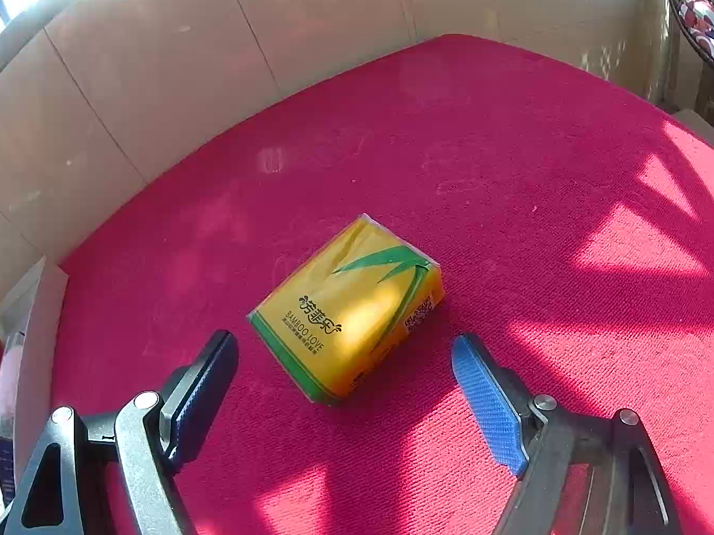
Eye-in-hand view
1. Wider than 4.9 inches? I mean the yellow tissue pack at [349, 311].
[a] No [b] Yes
[a]
